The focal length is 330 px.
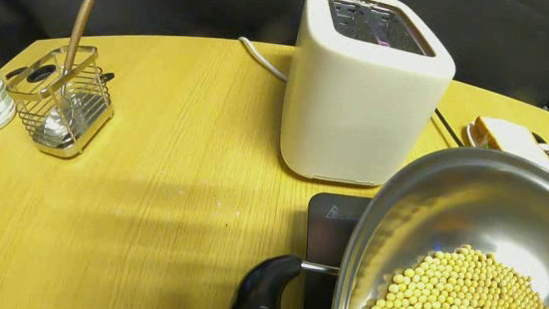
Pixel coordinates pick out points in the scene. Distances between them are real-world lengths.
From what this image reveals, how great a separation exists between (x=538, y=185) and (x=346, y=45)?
19.2 centimetres

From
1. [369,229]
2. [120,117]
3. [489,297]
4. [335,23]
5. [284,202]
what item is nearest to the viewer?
[369,229]

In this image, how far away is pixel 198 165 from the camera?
318 millimetres

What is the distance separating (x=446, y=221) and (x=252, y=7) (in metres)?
0.550

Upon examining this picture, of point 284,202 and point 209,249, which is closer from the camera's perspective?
point 209,249

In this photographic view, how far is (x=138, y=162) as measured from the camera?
313 millimetres

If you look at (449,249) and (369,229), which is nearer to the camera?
(369,229)

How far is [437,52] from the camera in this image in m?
0.214

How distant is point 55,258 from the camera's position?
0.223m

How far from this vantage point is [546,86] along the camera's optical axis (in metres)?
0.620

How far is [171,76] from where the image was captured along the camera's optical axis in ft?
1.425

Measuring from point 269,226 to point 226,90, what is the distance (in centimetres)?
23.1

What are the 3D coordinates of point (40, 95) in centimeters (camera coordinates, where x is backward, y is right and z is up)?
(-24.3, -22.6, 7.1)

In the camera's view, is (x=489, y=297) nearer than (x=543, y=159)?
Yes

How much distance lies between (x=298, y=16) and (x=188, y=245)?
525mm

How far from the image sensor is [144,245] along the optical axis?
0.811 feet

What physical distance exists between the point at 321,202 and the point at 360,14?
203 mm

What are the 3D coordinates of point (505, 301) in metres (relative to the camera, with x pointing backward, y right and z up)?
(-0.166, 0.172, -0.119)

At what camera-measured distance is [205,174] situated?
0.310m

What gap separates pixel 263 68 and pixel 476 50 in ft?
1.640

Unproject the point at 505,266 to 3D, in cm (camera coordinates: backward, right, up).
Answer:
(-19.0, 18.5, -9.7)

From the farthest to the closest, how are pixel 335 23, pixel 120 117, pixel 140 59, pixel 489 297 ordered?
pixel 140 59
pixel 120 117
pixel 335 23
pixel 489 297

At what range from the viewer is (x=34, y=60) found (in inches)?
18.25
